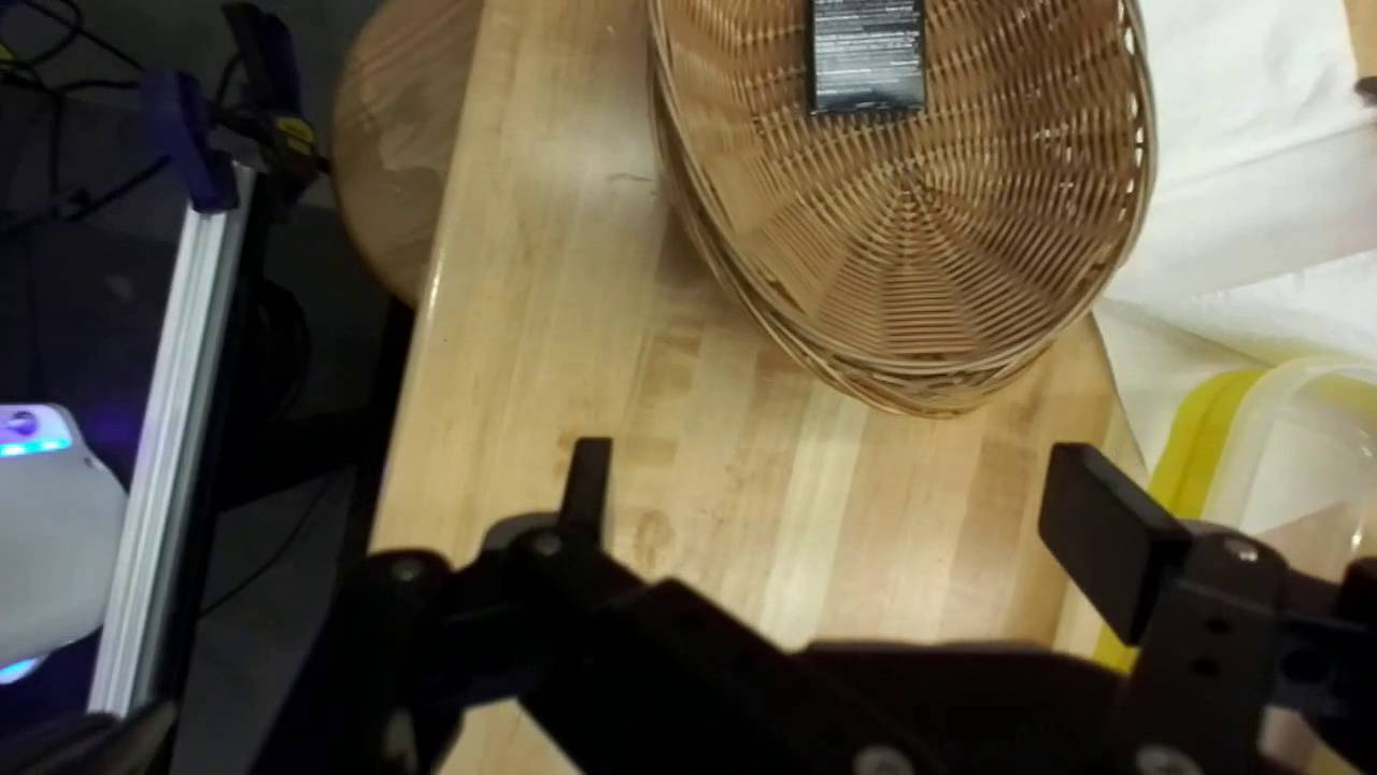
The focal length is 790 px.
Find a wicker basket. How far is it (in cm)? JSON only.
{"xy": [946, 237], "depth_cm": 33.2}
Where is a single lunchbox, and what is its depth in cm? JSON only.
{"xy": [1209, 452], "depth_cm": 31.1}
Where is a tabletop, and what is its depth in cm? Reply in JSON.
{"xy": [559, 270], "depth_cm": 35.3}
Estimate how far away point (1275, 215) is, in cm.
34.1
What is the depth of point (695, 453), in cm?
35.6
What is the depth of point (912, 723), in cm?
8.4
